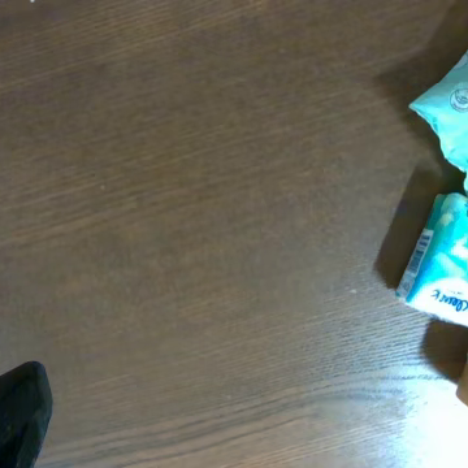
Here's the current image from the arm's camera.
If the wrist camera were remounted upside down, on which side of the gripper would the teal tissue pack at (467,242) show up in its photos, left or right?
left

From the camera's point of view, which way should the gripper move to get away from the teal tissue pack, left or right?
left

